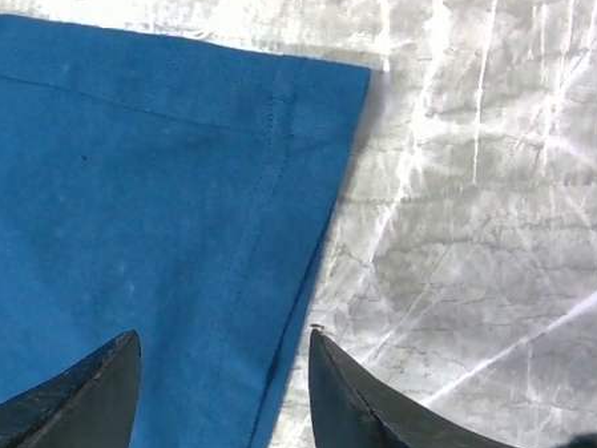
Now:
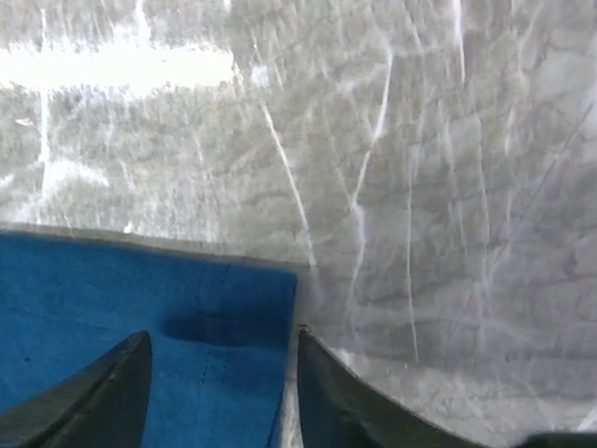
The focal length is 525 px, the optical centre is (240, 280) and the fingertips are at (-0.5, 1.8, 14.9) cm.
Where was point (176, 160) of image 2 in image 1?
out of view
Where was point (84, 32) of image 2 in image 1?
out of view
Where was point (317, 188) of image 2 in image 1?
out of view
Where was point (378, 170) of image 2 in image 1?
out of view
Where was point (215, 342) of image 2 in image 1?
[276, 149]
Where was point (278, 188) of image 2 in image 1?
out of view
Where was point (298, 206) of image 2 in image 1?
[383, 6]
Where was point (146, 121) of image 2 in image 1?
out of view
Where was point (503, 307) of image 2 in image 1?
[571, 124]
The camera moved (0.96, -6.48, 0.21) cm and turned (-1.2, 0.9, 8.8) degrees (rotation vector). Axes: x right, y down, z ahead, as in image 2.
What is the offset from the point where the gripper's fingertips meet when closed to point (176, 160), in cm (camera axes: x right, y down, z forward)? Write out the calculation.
Same point in image 1: out of view, so can't triangulate
Depth by eye ≈ 14.7 cm
Right of the camera = (x − centre x) × depth ÷ focal length = (176 − 240) × 14.7 ÷ 525 = -1.8 cm
Down from the camera = (y − centre y) × depth ÷ focal length = (160 − 280) × 14.7 ÷ 525 = -3.4 cm
From the fingertips = (right, down, depth) − fingertips = (-1.8, -3.4, 14.7) − (-0.5, 1.8, 14.9) = (-1.3, -5.2, -0.2) cm
Between the fingers? no
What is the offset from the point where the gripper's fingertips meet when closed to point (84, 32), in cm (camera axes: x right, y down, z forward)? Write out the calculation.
Same point in image 1: out of view, so can't triangulate
Depth by eye ≈ 14.0 cm
Right of the camera = (x − centre x) × depth ÷ focal length = (84 − 240) × 14.0 ÷ 525 = -4.2 cm
Down from the camera = (y − centre y) × depth ÷ focal length = (32 − 280) × 14.0 ÷ 525 = -6.6 cm
From the fingertips = (right, down, depth) − fingertips = (-4.2, -6.6, 14.0) − (-0.5, 1.8, 14.9) = (-3.7, -8.4, -0.9) cm
Between the fingers? no
